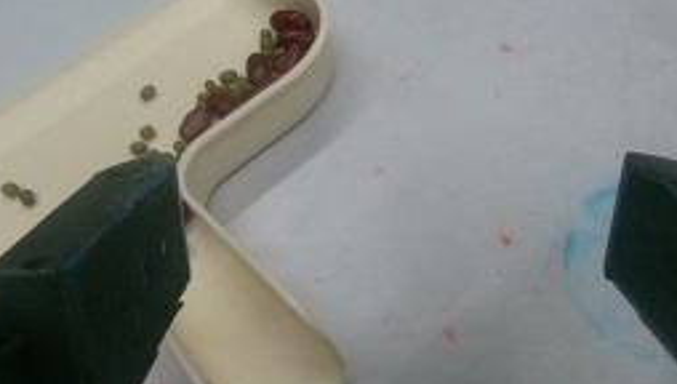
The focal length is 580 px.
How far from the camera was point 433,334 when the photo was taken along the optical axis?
0.442ft

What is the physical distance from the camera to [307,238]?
0.16 metres

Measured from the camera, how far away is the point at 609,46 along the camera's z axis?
0.18 metres

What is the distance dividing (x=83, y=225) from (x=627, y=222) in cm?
8.4

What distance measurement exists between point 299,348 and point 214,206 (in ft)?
0.18

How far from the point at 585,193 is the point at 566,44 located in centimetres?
5.9

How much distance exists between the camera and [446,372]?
129 mm

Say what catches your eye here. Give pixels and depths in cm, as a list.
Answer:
- beans (262, 54): 20.1 cm
- dustpan (3, 214): 18.9 cm

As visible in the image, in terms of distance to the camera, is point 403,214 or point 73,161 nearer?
point 403,214

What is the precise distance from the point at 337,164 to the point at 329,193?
0.01 metres

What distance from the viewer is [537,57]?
0.595 ft

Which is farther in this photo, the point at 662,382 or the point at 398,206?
the point at 398,206

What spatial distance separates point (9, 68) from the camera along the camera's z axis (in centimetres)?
23.8

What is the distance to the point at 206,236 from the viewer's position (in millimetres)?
164

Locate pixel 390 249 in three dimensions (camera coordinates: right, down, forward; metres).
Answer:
(0.014, 0.015, 0.151)

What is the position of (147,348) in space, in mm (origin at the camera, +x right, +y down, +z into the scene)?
(-29, 24, 89)

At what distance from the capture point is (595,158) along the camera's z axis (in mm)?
154

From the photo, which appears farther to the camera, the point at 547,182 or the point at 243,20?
the point at 243,20
